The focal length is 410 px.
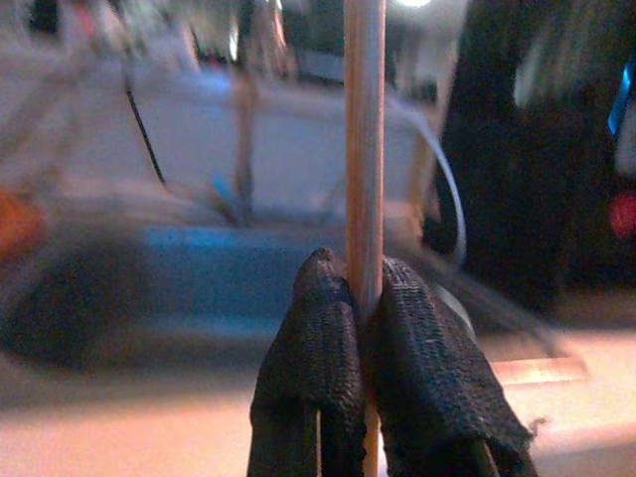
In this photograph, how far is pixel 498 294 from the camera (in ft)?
1.673

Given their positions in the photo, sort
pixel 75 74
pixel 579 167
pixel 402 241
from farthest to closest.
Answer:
pixel 402 241
pixel 75 74
pixel 579 167

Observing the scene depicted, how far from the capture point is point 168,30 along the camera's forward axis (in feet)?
1.825

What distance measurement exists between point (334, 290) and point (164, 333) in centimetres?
58.7

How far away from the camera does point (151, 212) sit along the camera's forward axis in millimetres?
641

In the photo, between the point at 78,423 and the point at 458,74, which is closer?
the point at 78,423

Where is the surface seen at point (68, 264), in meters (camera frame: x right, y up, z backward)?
(-0.296, -0.031, -0.477)

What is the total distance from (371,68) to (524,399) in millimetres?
334

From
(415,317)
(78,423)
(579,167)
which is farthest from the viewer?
(579,167)

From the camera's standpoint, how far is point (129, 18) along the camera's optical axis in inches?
22.76

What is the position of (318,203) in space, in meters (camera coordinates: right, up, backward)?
(0.002, 0.064, -0.728)

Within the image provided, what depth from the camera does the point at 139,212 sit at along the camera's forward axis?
63.5 centimetres

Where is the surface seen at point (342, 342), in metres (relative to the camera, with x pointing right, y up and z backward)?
(0.004, -0.017, -0.064)

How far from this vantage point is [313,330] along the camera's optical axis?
0.067m

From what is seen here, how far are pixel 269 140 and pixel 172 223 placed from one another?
0.205m

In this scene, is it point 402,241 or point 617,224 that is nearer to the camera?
point 617,224

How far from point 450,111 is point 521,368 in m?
0.401

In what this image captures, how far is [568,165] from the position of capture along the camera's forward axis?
0.426m

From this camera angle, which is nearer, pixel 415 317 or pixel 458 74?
pixel 415 317

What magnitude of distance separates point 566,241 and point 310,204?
0.411 meters

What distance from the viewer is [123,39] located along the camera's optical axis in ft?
1.851

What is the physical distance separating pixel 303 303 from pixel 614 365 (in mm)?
452

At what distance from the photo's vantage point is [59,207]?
0.600 m
